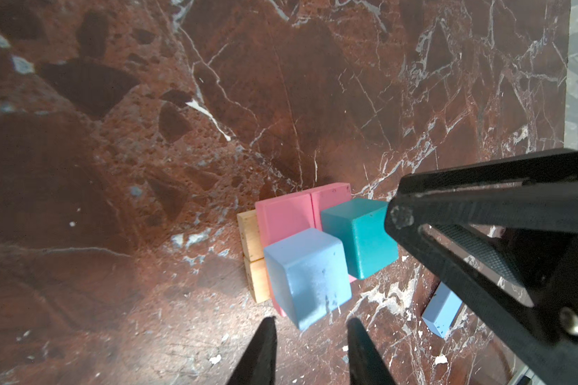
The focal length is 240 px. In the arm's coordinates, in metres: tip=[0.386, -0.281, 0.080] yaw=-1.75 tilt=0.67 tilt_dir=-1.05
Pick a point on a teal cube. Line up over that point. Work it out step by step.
Teal cube: at (352, 221)
Where the gripper would land: (303, 324)
Gap right in the image ≈ 0.026 m
Gap up in the image ≈ 0.040 m
Image right, in the arm's axes = (cos(yaw), sin(yaw)) = (cos(-1.75), sin(-1.75)) = (-0.178, -0.984)
Image up, in the arm's axes = (-sin(yaw), cos(yaw)) = (0.984, -0.178)
Move = gap right × image right + gap up × image up = 0.026 × (-0.178, -0.984) + 0.040 × (0.984, -0.178) = (0.035, -0.033) m
Goal = tip + move = (0.386, -0.281) + (0.035, -0.033) = (0.421, -0.314) m
Distance to move = √(0.035² + (-0.033)²) = 0.048 m
Already lined up (within 0.02 m)? 0.048 ≥ 0.02, so no
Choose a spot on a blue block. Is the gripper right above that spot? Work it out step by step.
Blue block: at (306, 262)
Where the gripper would land: (303, 324)
Gap right in the image ≈ 0.001 m
Gap up in the image ≈ 0.026 m
Image right, in the arm's axes = (cos(yaw), sin(yaw)) = (cos(-1.75), sin(-1.75)) = (-0.178, -0.984)
Image up, in the arm's axes = (-sin(yaw), cos(yaw)) = (0.984, -0.178)
Move = gap right × image right + gap up × image up = 0.001 × (-0.178, -0.984) + 0.026 × (0.984, -0.178) = (0.025, -0.006) m
Goal = tip + move = (0.386, -0.281) + (0.025, -0.006) = (0.411, -0.287) m
Distance to move = √(0.025² + (-0.006)²) = 0.026 m
Lined up (within 0.02 m)? 0.026 ≥ 0.02, so no
